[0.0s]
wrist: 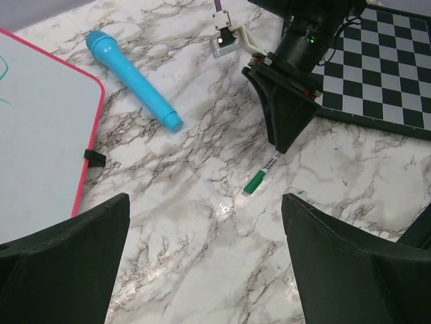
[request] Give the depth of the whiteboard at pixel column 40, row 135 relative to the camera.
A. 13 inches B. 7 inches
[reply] A
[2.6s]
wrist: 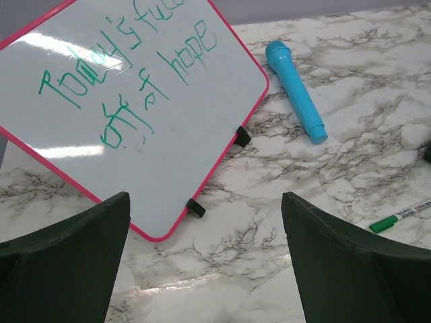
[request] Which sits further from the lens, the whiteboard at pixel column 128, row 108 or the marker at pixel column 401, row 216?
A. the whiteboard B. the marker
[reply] B
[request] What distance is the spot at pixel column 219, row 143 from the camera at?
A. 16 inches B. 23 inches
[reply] A
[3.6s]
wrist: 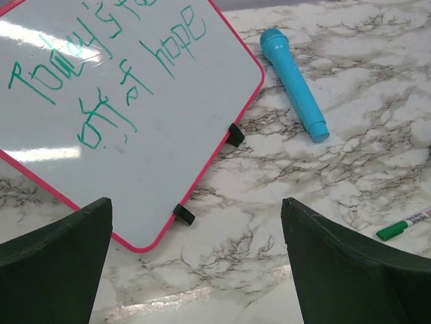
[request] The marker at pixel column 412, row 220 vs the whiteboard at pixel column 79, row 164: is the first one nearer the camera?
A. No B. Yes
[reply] A
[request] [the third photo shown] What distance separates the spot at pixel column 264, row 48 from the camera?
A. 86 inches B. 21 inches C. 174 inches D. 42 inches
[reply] B
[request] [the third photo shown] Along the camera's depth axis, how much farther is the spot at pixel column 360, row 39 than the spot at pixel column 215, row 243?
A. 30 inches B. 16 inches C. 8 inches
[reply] C
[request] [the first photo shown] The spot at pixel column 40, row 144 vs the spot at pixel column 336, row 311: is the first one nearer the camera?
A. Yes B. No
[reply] B
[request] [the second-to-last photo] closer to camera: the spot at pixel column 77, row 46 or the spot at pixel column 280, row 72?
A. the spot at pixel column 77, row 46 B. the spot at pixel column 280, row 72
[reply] A
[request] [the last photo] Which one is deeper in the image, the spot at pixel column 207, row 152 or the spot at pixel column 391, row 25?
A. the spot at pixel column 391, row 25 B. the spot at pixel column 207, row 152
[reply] A
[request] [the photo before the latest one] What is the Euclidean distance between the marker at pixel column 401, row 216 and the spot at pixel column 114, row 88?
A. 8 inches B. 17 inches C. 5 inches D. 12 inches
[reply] B
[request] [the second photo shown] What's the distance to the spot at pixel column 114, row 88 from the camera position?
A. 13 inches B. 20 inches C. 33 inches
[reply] A
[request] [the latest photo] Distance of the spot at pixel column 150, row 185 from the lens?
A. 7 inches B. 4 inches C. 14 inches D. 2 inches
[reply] C
